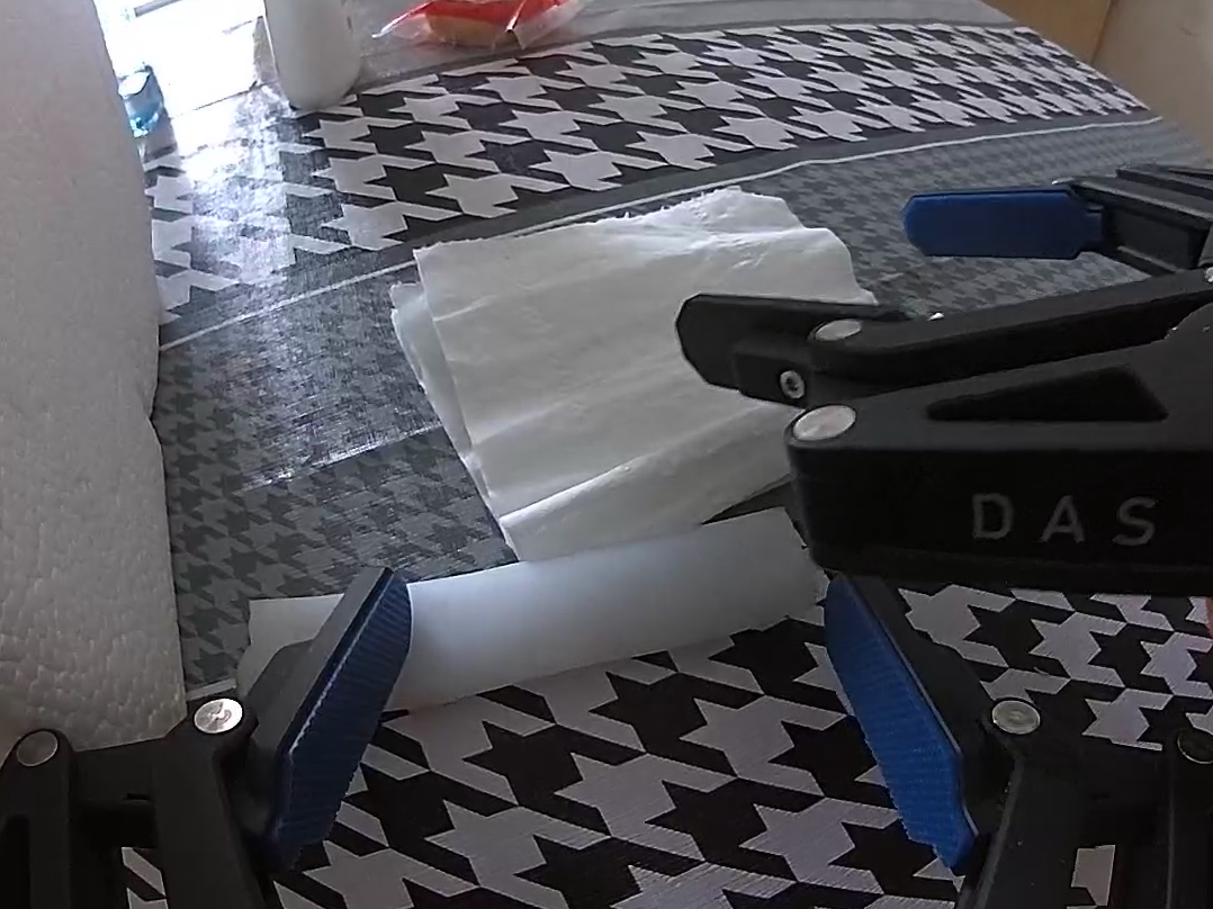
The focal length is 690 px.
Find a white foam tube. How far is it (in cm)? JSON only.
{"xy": [513, 622], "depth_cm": 11.8}
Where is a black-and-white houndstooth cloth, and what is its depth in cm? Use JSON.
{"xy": [657, 861], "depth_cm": 9.7}
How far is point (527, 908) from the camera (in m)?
0.09
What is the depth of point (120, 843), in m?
0.06
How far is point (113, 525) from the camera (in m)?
0.10
